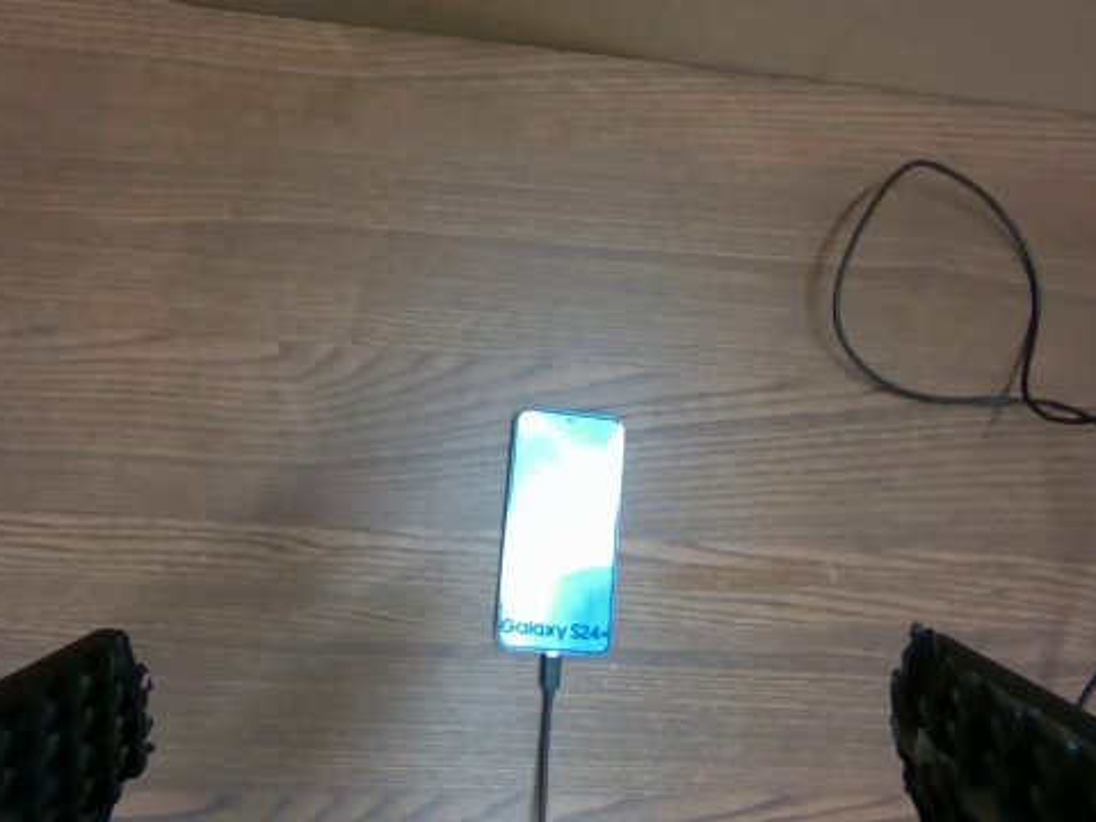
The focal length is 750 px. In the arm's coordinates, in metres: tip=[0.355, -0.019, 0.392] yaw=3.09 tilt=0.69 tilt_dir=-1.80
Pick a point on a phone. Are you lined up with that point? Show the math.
Phone: pixel (560, 524)
Spot straight below the gripper: (405, 598)
Error right in the image ~ 0.100 m
Error up in the image ~ 0.049 m
Image right, in the arm's axes = (cos(yaw), sin(yaw)) = (cos(3.09), sin(3.09)) = (-0.999, 0.052)
Image up, in the arm's axes = (-sin(yaw), cos(yaw)) = (-0.052, -0.999)
Move = error right * image right + error up * image up = 0.100 * (-0.999, 0.052) + 0.049 * (-0.052, -0.999) = (-0.102, -0.044) m
Target = tip + move = (0.355, -0.019) + (-0.102, -0.044) = (0.253, -0.063) m
Length of the move = sqrt((-0.102)**2 + (-0.044)**2) = 0.111 m
Lined up (within 0.02 m)? 0.111 >= 0.02, so no
